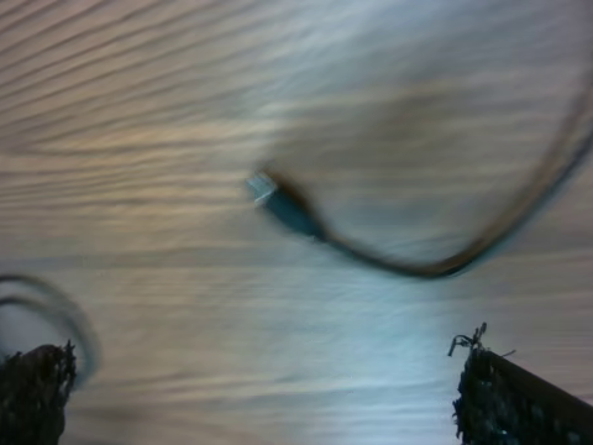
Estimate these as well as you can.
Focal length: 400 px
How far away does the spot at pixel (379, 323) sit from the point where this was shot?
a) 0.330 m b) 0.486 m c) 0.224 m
c
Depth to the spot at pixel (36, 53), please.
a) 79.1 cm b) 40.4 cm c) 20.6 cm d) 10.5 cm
c
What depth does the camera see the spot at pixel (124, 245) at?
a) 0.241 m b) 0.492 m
a
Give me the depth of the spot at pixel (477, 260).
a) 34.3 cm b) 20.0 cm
b
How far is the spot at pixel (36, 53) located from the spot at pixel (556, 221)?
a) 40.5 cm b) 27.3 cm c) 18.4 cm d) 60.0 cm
b
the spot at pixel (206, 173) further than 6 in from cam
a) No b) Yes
b
